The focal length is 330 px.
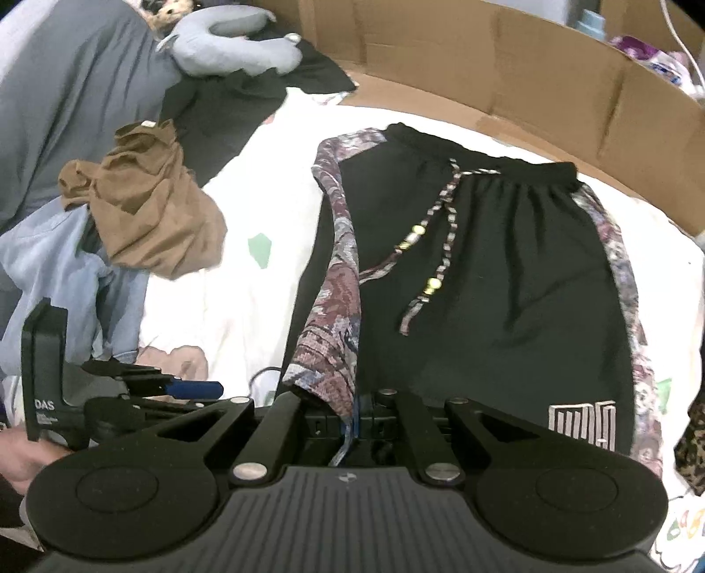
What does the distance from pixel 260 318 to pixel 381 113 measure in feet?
1.30

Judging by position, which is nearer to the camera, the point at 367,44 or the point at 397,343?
the point at 397,343

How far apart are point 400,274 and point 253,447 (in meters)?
0.32

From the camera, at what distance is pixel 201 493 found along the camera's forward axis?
47 mm

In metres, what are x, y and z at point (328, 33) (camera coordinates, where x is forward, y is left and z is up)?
(0.551, 0.049, 0.592)

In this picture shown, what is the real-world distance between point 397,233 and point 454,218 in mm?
72

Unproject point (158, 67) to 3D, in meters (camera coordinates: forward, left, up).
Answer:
(0.440, 0.379, 0.458)

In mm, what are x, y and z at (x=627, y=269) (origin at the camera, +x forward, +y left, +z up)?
(302, -351, 38)

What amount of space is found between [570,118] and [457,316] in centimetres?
39.7

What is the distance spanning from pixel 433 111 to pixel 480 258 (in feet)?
1.11

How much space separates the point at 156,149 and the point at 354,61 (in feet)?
1.53

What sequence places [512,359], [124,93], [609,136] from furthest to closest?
[124,93], [609,136], [512,359]

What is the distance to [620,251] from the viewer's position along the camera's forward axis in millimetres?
311

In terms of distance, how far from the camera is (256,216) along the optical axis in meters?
0.45

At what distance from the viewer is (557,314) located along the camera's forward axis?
31.0 cm

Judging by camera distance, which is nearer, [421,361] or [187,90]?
[421,361]

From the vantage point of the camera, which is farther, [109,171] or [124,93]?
[124,93]

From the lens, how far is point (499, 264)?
344 millimetres

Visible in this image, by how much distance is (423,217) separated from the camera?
0.39 m

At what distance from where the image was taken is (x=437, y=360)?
31.5 centimetres

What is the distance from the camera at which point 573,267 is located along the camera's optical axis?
1.065ft

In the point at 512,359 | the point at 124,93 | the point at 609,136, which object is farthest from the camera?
the point at 124,93

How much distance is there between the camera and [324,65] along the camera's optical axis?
56.7 centimetres
